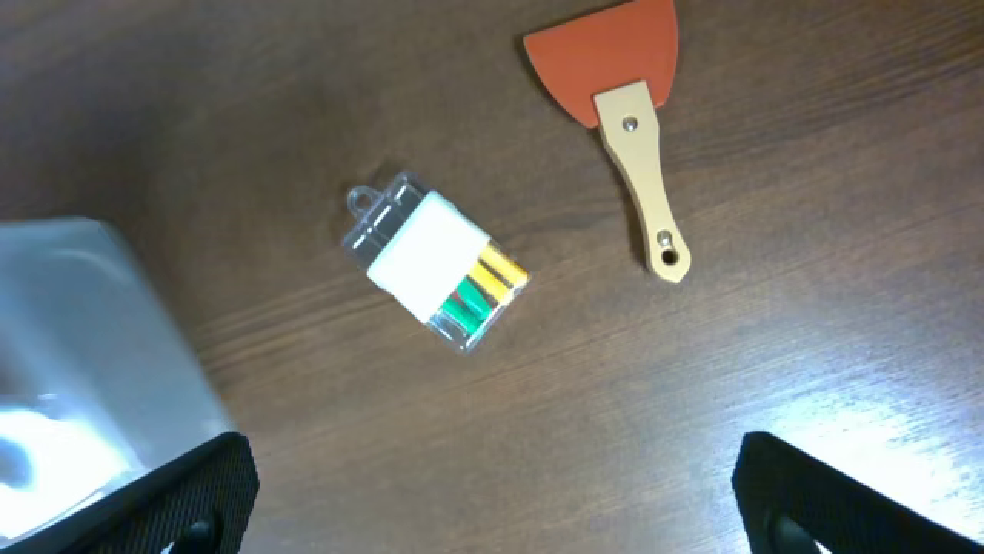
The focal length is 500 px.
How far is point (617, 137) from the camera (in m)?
0.321
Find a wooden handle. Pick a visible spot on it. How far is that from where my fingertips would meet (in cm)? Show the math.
Where the fingertips would meet: pixel (486, 458), depth ≈ 9.5 cm
Wooden handle: pixel (626, 113), depth ≈ 32.1 cm
Ahead = object depth - fingertip depth = 32.1 - 9.5 = 22.6 cm
Right of the fingertips ≈ 9.0 cm
Down from the fingertips ≈ -13.9 cm
Total distance = sqrt(ahead^2 + right^2 + down^2) = sqrt(22.6^2 + 9.0^2 + (-13.9)^2) = 28.0 cm
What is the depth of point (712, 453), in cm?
32.5
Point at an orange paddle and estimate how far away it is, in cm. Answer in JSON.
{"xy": [603, 56], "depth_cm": 32.6}
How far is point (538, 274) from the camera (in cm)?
34.1
